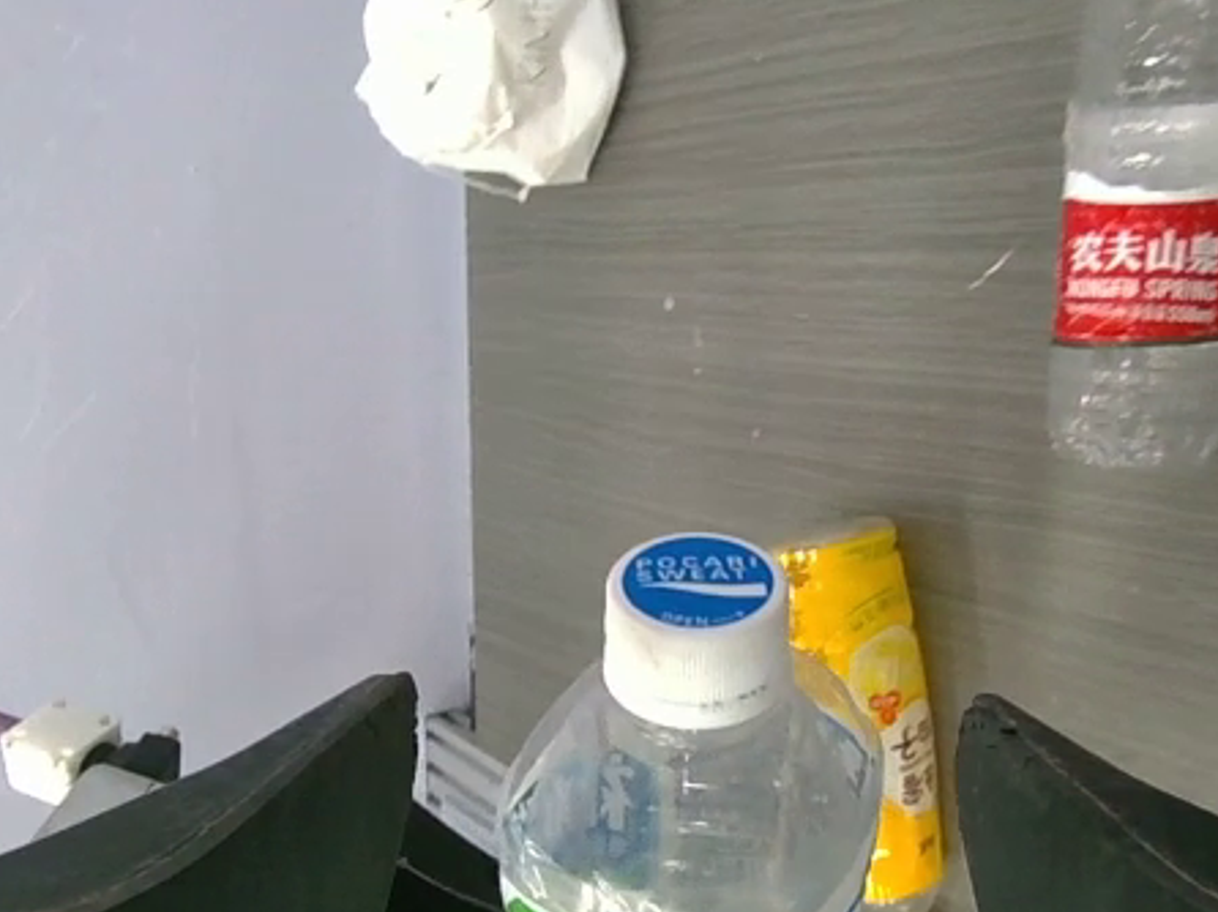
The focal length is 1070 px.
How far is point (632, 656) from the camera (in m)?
0.175
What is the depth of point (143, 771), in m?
0.227
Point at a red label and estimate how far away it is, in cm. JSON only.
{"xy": [1153, 274], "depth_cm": 34.6}
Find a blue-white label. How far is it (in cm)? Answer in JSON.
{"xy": [700, 582], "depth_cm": 17.8}
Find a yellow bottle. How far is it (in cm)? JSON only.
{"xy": [845, 574], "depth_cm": 46.7}
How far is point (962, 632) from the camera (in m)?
0.494
